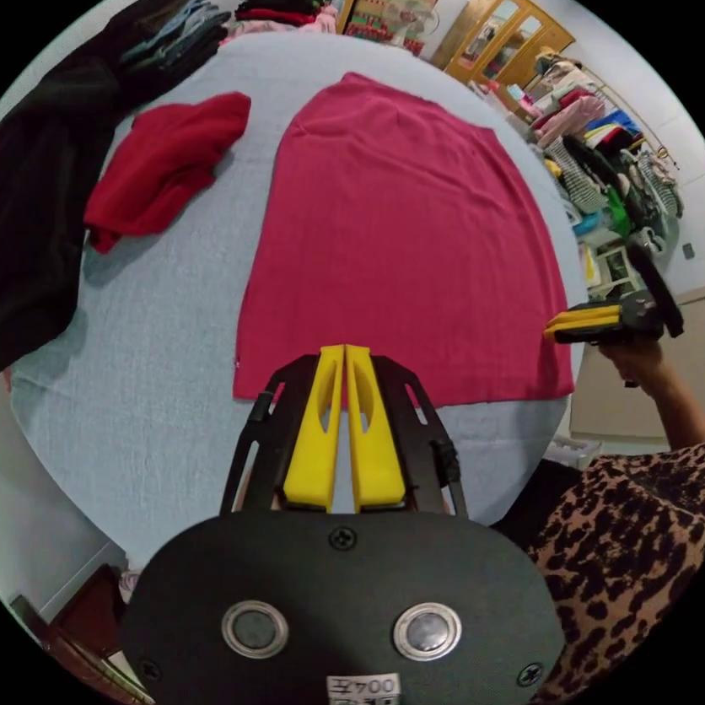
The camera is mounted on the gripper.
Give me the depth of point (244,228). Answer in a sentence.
Looking through the camera, point (244,228) is about 18.9 cm away.
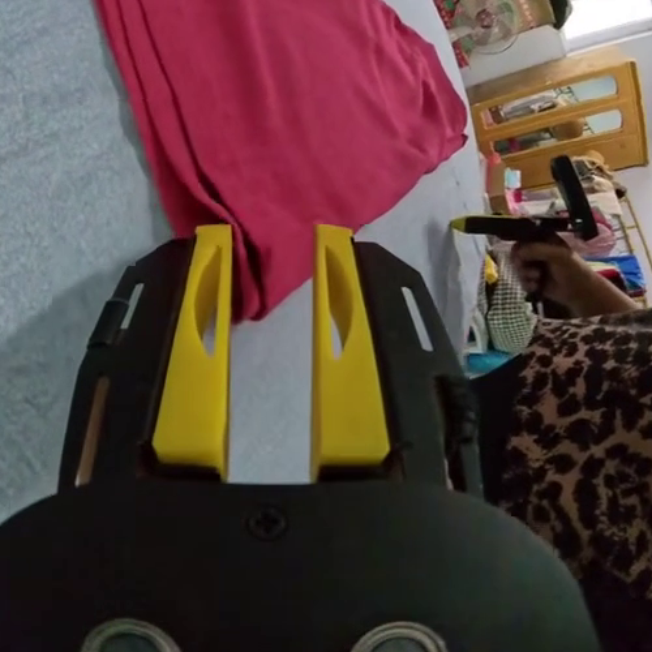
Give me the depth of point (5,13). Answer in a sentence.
Looking through the camera, point (5,13) is about 6.9 cm away.
